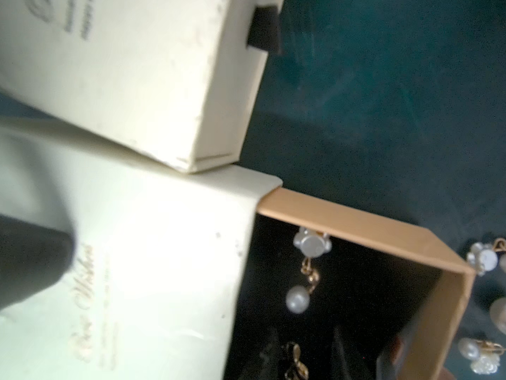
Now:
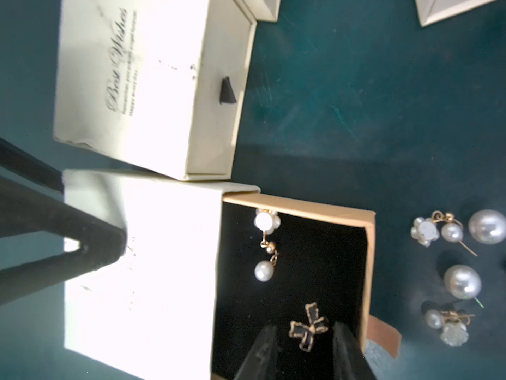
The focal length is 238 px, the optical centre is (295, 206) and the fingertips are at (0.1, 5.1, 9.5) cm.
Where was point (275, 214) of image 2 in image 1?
[327, 237]
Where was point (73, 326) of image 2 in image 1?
out of view
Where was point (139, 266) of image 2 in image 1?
[103, 290]
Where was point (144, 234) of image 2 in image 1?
[112, 247]
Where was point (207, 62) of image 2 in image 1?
out of view
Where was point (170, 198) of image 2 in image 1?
[165, 197]
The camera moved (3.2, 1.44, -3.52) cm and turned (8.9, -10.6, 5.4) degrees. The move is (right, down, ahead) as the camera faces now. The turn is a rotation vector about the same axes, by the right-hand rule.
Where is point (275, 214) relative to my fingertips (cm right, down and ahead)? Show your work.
In image 1: (327, 237)
Lens distortion: small
Corrected for the turn = (327, 237) rotated by (-8.9, 10.6, -5.4) degrees = (380, 272)
Parallax in x = 380 - 275 = 105 px
Pixels from centre = 380 - 295 = 85 px
Depth = (focal length * move right - pixels from centre * move ahead) / parallax = (238 * 3.2 - 85 * (-3.52)) / 105 = (761.6 - (-299.2)) / 105 = 1060.8 / 105 = 10.1 cm
Right of the camera = (x - centre x) * depth / focal length = (275 - 295) * 10.1 / 238 = -0.8 cm
Down from the camera = (y - centre y) * depth / focal length = (214 - 206) * 10.1 / 238 = 0.3 cm
From the fingertips = (right, down, depth) - fingertips = (-0.8, 0.3, 10.1) - (0.1, 5.1, 9.5) = (-0.9, -4.8, 0.6) cm
If I closed now, would that point be between the fingertips? no
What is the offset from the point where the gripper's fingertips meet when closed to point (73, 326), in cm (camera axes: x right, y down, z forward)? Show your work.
In image 1: out of view, so can't triangulate
Depth by eye ≈ 12.8 cm
Right of the camera ≈ -12.0 cm
Down from the camera ≈ 6.1 cm
From the fingertips = (right, down, depth) - fingertips = (-12.0, 6.1, 12.8) - (0.1, 5.1, 9.5) = (-12.1, 1.0, 3.3) cm
If I closed now, would that point be between the fingertips? no
